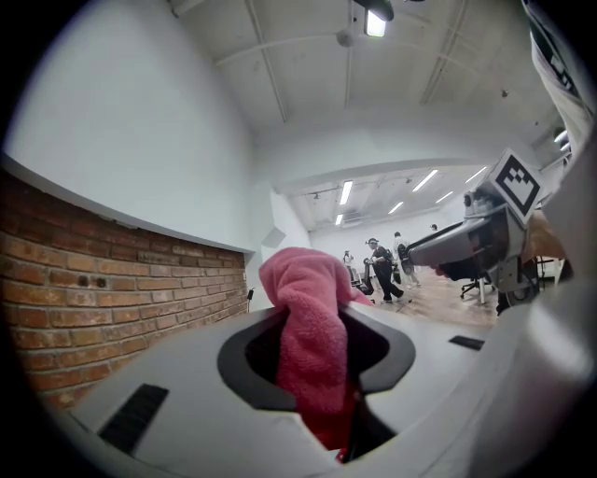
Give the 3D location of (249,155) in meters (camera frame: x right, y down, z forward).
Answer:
(-0.671, -0.930, 1.445)

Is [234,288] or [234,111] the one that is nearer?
[234,288]

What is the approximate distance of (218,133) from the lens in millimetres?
858

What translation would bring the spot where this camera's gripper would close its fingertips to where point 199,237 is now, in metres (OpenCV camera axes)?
(-0.563, -0.040, 0.509)

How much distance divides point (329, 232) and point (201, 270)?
176.01 inches

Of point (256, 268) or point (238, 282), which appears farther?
point (256, 268)

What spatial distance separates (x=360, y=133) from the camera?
4.825 ft

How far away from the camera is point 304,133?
5.102 feet

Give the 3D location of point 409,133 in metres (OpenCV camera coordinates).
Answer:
(1.393, -1.371, 1.396)

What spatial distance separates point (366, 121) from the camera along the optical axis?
1.49 meters

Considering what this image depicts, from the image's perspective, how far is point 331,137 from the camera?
1501 millimetres

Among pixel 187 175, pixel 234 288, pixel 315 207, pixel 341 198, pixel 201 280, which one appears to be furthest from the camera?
pixel 315 207

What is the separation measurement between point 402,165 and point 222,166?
1923mm

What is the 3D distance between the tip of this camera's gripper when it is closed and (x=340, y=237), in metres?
4.89

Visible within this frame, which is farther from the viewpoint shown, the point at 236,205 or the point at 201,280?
the point at 236,205

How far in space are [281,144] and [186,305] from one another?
1.84 meters

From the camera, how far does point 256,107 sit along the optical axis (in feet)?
4.25

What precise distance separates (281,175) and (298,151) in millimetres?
368

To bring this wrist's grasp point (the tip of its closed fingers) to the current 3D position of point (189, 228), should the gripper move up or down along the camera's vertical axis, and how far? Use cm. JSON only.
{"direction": "up", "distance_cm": 8.6}

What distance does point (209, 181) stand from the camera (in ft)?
2.45

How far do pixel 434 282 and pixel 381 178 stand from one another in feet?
10.32

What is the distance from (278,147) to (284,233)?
1089 mm

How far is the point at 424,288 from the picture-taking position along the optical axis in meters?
2.75

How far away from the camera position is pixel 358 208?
15.232 feet

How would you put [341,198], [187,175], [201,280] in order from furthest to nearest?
[341,198]
[201,280]
[187,175]

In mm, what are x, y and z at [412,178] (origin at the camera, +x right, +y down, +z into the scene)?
(2863, -1525, 3128)

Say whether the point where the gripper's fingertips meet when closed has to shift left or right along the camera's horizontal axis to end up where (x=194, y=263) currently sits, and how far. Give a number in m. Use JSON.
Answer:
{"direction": "left", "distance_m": 0.662}
